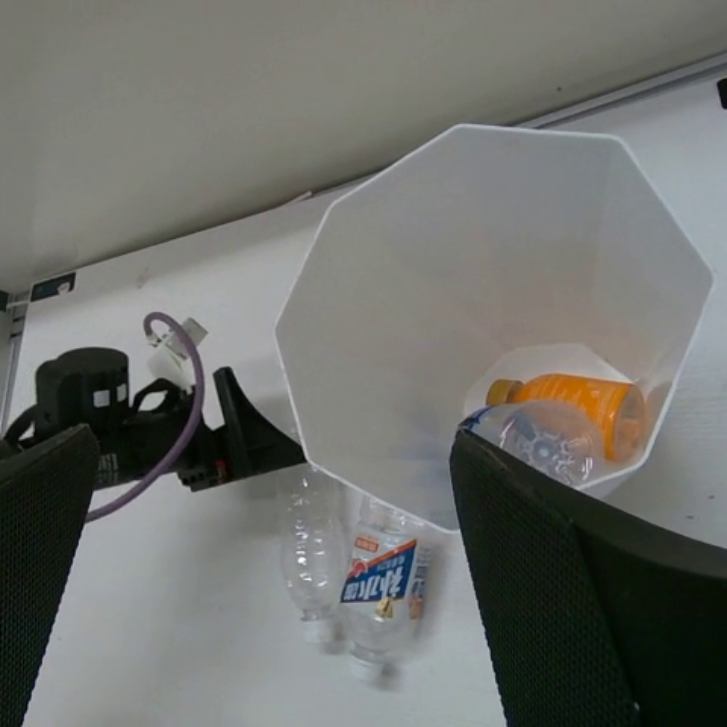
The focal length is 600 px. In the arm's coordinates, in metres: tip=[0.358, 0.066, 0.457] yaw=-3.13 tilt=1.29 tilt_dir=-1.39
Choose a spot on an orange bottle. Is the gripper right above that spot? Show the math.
Orange bottle: pixel (615, 405)
Going straight down, the gripper lands at: (555, 550)
Offset right in the image ≈ 0.067 m
Offset up in the image ≈ 0.098 m
Image right, in the arm's axes = (cos(yaw), sin(yaw)) = (cos(-3.13), sin(-3.13)) = (-1.000, -0.012)
Image up, in the arm's axes = (-sin(yaw), cos(yaw)) = (0.012, -1.000)
Move = offset right · image right + offset up · image up = 0.067 · (-1.000, -0.012) + 0.098 · (0.012, -1.000) = (-0.066, -0.099) m
New position = tip + move = (0.358, 0.066) + (-0.066, -0.099) = (0.292, -0.033) m
Length of the move = √((-0.066)² + (-0.099)²) = 0.119 m
Lined up (within 0.02 m)? 0.119 ≥ 0.02, so no
